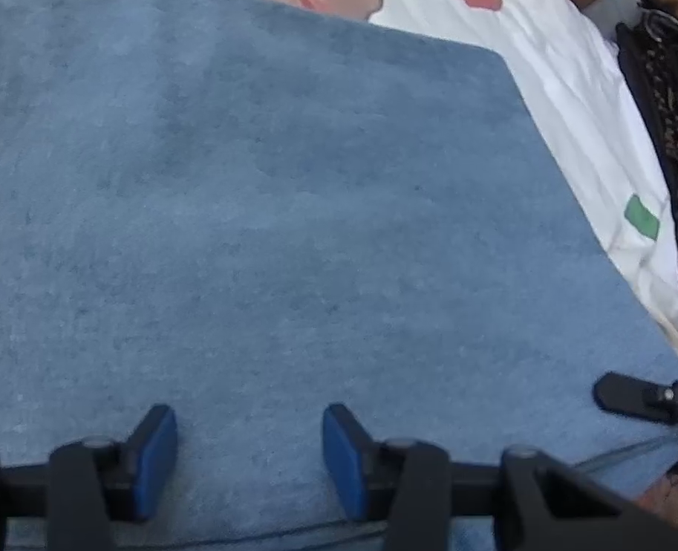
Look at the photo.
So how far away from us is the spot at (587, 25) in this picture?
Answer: 53cm
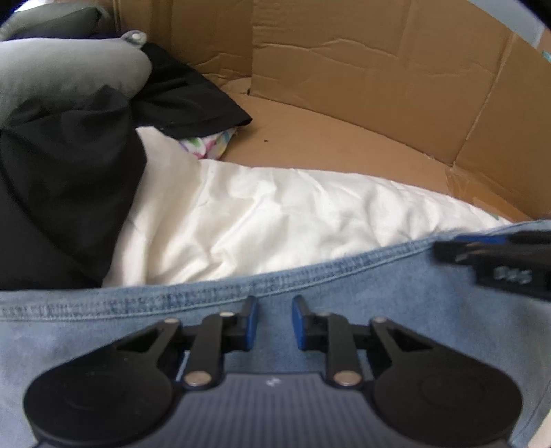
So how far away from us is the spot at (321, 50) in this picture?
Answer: 24cm
